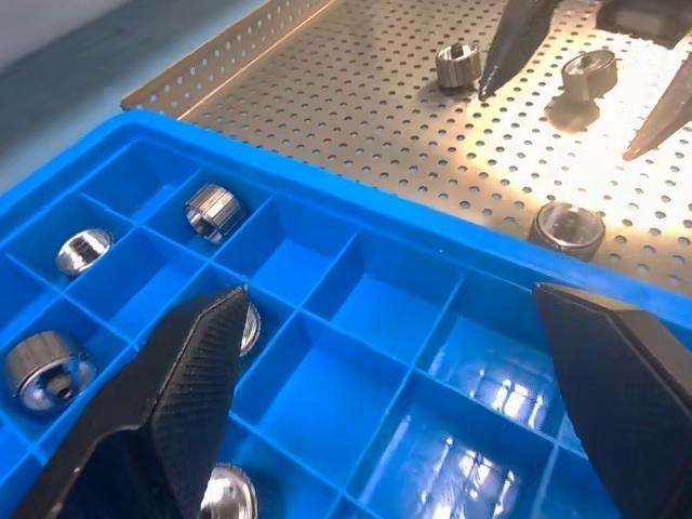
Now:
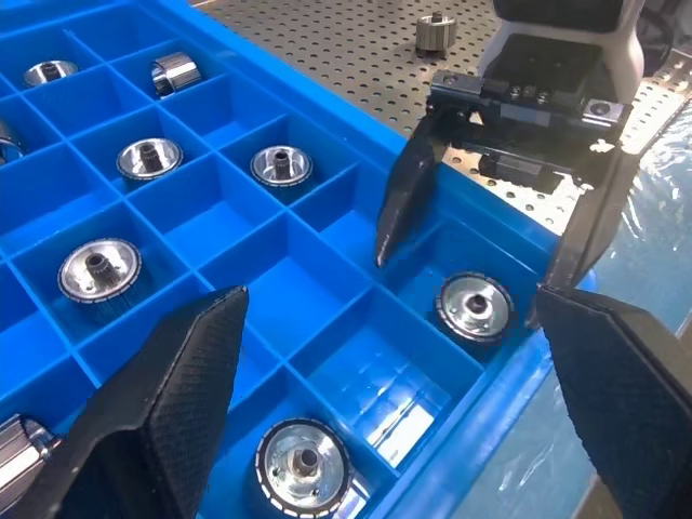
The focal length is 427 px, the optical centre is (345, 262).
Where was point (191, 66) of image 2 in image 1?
[228, 198]
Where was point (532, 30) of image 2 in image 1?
out of view
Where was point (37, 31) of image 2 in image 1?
[57, 209]
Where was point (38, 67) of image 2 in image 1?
[67, 247]
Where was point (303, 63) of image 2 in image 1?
[328, 140]
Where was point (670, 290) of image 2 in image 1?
out of view
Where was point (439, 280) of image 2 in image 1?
hidden
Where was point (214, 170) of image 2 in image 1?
[299, 327]
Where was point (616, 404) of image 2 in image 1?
on the gripper
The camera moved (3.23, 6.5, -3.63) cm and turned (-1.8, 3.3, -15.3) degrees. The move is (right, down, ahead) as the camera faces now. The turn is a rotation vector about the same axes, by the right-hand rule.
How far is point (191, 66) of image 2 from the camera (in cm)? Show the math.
Match in image 1: (228, 198)
Lens distortion: small
With the camera's turn undone = (228, 198) rotated by (1.8, -3.3, 15.3) degrees = (224, 151)
Disparity in y = 151 − 66 = 85 px
Pixels from centre = 151 − 262 = -111 px
Depth = (focal length × move down − pixels from centre × move ahead) / disparity = (427 × 6.5 − (-111) × (-3.63)) / 85 = (2775.5 − 402.93) / 85 = 2372.57 / 85 = 27.9 cm
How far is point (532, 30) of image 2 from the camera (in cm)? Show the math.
Match in image 1: out of view, so can't triangulate
Depth ≈ 15.5 cm
